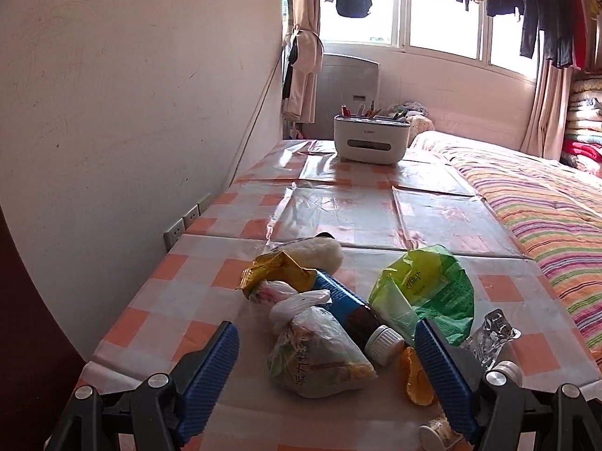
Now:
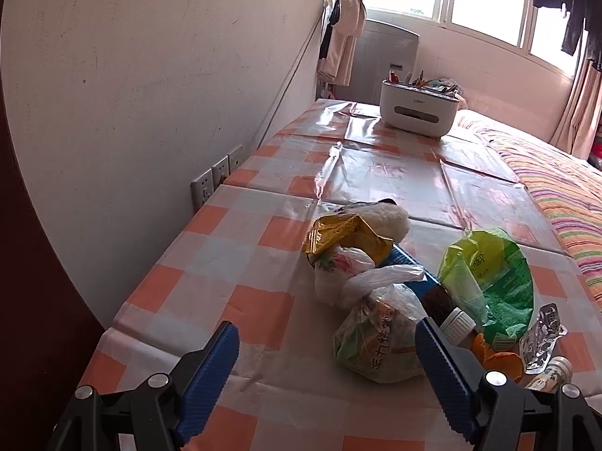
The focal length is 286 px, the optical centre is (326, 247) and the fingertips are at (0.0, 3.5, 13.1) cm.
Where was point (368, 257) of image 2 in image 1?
[290, 287]
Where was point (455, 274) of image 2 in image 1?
[385, 294]
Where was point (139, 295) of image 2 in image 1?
[113, 334]
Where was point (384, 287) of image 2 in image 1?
[303, 312]
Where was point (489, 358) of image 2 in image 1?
[417, 369]
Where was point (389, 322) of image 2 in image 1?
[306, 342]
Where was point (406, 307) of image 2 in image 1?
[321, 328]
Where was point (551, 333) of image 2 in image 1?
[502, 339]
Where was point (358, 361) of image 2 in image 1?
[285, 379]
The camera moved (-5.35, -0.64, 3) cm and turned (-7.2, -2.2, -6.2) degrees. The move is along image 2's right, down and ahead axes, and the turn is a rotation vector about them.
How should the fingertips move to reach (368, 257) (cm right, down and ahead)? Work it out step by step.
Match in image 1: (290, 287)
Lens distortion: small
Without the rotation = (290, 287) rotated by (7.2, 2.2, 6.2) degrees = (299, 247)
Disparity in x = 299 - 368 = -69 px
Pixels from centre = 299 - 326 = -27 px
Depth = (focal length * move right - pixels from centre * move ahead) / disparity = (286 * (-5.35) - (-27) * 3) / (-69) = (-1530.1 - (-81)) / (-69) = -1449.1 / (-69) = 21.0 cm
Right of the camera = (x - centre x) * depth / focal length = (368 - 326) * 21.0 / 286 = 3.1 cm
Down from the camera = (y - centre y) * depth / focal length = (257 - 247) * 21.0 / 286 = 0.7 cm
Offset = (right, down, depth) - fingertips = (3.1, 0.7, 21.0) - (0.0, 3.5, 13.1) = (3.1, -2.8, 7.9) cm
Between the fingers? no
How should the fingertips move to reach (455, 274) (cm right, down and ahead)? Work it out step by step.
Match in image 1: (385, 294)
Lens distortion: too large to triangulate
Estimated depth ≈ 23.6 cm
Right of the camera ≈ 11.5 cm
Down from the camera ≈ 2.4 cm
Offset = (right, down, depth) - fingertips = (11.5, 2.4, 23.6) - (0.0, 3.5, 13.1) = (11.5, -1.1, 10.5) cm
Between the fingers? no
